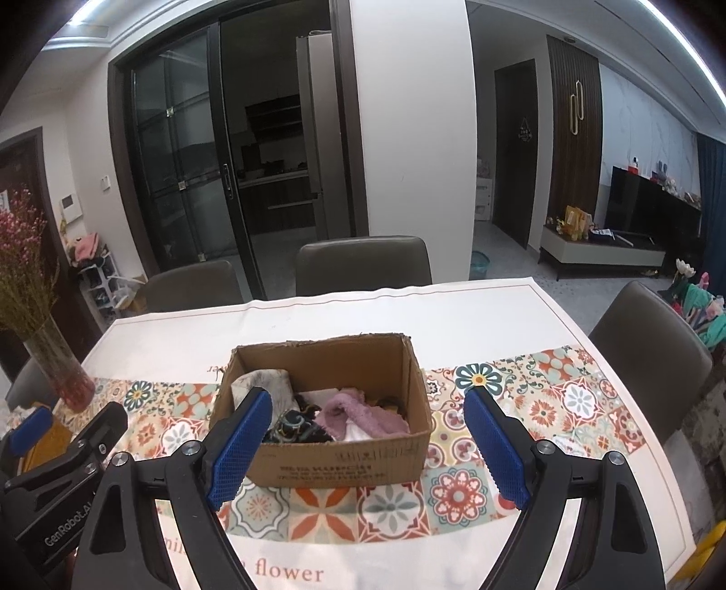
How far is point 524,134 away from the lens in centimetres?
222.4

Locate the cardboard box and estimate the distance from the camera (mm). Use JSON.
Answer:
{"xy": [327, 409], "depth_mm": 355}

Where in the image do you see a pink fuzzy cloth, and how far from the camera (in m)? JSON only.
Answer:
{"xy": [359, 413], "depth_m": 0.337}

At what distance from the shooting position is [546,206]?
6.983 feet

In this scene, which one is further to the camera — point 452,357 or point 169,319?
point 169,319

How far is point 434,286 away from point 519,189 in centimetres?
274.5

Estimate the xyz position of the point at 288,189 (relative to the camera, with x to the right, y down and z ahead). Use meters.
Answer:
(-0.988, -1.537, 3.160)

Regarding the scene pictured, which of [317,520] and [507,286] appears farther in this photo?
[507,286]

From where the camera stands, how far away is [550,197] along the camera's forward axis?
2035mm

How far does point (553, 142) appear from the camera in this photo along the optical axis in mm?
1742

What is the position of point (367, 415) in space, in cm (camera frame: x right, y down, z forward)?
(0.0, 13.2, 34.2)

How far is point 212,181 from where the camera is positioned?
1.351 meters

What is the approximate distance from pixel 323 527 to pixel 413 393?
0.219 metres

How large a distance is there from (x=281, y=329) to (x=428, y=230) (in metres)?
1.121

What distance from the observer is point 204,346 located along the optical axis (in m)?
0.602

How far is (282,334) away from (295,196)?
3072 mm

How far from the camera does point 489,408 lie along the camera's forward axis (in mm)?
94

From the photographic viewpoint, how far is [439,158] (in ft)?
4.083

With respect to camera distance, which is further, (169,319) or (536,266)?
(536,266)
